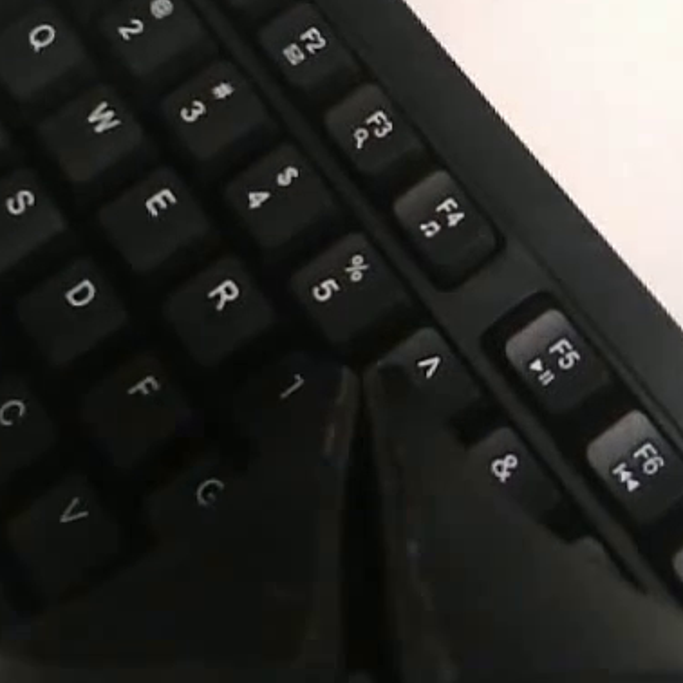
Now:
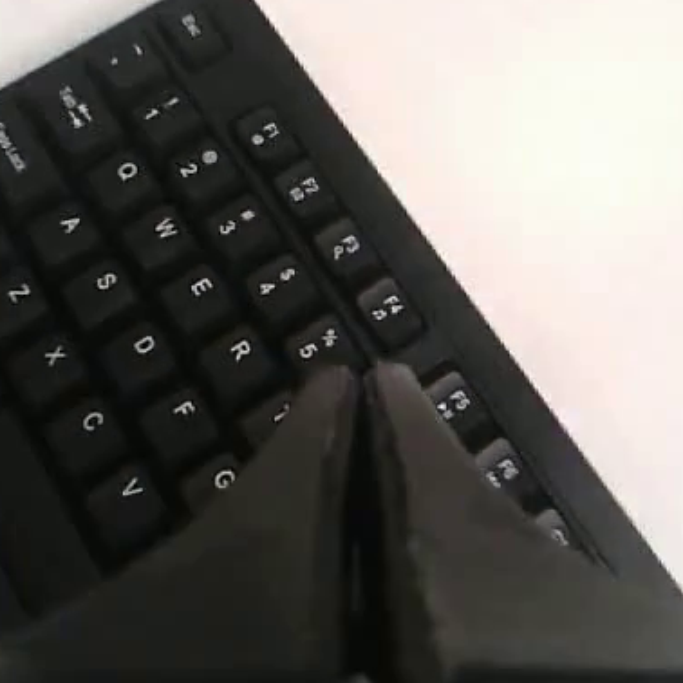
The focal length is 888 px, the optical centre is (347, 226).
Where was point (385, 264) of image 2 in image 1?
[434, 151]
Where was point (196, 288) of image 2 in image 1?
[152, 205]
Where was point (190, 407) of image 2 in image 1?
[153, 384]
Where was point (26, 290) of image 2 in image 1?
out of view
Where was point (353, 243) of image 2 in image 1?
[382, 122]
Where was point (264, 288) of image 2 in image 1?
[254, 198]
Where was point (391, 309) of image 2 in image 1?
[447, 220]
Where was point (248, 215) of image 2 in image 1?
[223, 91]
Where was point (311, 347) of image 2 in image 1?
[330, 285]
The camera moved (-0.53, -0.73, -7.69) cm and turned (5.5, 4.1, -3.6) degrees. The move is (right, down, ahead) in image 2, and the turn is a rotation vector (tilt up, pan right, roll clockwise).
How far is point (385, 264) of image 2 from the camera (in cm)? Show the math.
Same point in image 1: (434, 151)
Lens distortion: small
Corrected for the turn = (434, 151) rotated by (-5.5, -4.1, 3.6) degrees = (372, 240)
Disparity in y = 240 - 264 = -24 px
Pixels from centre = 240 - 226 = 14 px
Depth = (focal length * move down - pixels from centre * move ahead) / disparity = (888 * (-0.73) - 14 * (-7.69)) / (-24) = (-648.24 - (-107.66)) / (-24) = -540.58 / (-24) = 22.5 cm
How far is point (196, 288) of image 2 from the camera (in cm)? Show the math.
Same point in image 1: (152, 205)
Lens distortion: small
Corrected for the turn = (152, 205) rotated by (-5.5, -4.1, 3.6) degrees = (83, 276)
Disparity in x = 83 - 196 = -113 px
Pixels from centre = 83 - 347 = -264 px
Depth = (focal length * move right - pixels from centre * move ahead) / disparity = (888 * (-0.53) - (-264) * (-7.69)) / (-113) = (-470.64 - 2030.16) / (-113) = -2500.8 / (-113) = 22.1 cm
